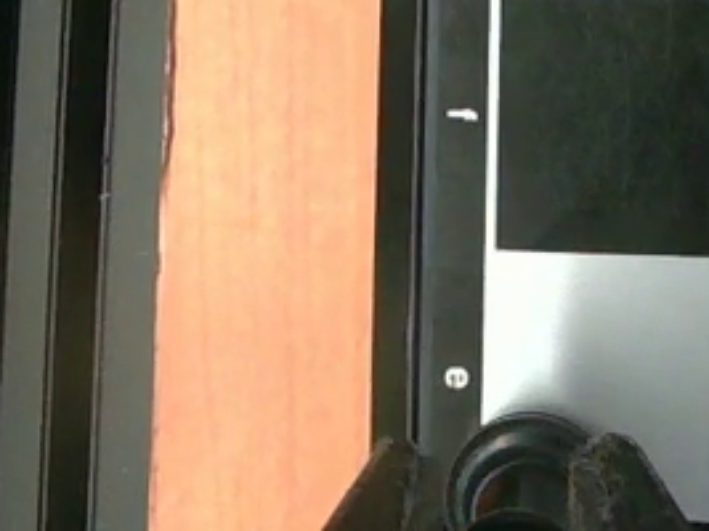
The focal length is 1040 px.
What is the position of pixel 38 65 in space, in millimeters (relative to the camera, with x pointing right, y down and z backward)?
(-51, -33, -175)

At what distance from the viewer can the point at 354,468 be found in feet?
0.50

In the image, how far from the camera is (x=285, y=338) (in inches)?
5.98

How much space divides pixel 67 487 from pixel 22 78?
68mm

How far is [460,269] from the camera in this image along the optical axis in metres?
0.13

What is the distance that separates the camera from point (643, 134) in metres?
0.12

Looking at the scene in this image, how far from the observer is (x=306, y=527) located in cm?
15.4

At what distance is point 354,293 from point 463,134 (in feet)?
0.11

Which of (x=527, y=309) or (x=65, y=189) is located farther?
(x=65, y=189)

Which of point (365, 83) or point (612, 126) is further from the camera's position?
point (365, 83)

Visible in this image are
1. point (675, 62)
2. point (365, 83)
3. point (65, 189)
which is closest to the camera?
point (675, 62)

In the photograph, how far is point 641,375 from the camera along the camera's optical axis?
124mm

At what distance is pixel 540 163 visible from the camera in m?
0.12

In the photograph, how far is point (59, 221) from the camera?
179 mm

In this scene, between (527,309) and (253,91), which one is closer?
(527,309)

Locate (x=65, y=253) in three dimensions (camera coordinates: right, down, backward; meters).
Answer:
(-0.047, -0.003, -0.180)

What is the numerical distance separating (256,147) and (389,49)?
3.0 centimetres

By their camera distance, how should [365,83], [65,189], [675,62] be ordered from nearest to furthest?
[675,62] < [365,83] < [65,189]

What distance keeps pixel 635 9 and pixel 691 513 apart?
6.1 cm

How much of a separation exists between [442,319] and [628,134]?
3.2 cm

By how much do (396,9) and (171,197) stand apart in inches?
1.82

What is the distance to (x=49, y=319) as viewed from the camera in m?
0.18

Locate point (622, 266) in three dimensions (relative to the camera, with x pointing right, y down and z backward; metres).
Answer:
(0.032, 0.000, -0.123)
